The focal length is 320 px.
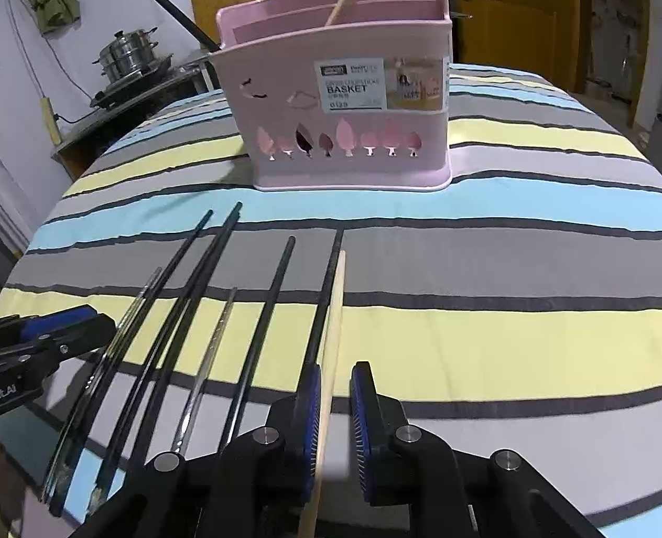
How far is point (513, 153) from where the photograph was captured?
0.693 feet

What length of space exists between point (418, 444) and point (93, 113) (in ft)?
5.535

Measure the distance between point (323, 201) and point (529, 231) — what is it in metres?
0.129

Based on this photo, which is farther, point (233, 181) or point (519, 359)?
point (233, 181)

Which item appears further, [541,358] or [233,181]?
[233,181]

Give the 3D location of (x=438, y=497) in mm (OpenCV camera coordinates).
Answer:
(22, 46, 51)

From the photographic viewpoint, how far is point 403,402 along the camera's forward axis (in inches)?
4.62

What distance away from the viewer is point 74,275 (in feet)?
0.718

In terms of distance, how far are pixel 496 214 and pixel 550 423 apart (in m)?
0.122

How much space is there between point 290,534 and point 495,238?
17.2 centimetres

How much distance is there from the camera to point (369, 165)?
0.202 m

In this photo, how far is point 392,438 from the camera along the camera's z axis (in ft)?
0.240

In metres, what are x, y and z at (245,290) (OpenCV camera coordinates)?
(-0.046, 0.011, 0.169)

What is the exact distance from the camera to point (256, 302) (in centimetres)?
16.3

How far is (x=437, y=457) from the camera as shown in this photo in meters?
0.064

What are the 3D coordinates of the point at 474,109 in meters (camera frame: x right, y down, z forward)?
(0.140, -0.160, 0.269)

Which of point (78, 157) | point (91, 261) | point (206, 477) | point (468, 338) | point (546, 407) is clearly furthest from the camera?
point (78, 157)

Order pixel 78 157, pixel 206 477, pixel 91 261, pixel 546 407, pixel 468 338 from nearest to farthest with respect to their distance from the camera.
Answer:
pixel 206 477, pixel 546 407, pixel 468 338, pixel 91 261, pixel 78 157

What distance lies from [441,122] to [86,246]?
0.311 meters

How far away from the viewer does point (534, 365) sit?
113 mm

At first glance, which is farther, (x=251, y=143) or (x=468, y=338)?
(x=251, y=143)

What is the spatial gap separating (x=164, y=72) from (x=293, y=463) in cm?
151.5

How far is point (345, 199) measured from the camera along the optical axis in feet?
0.668
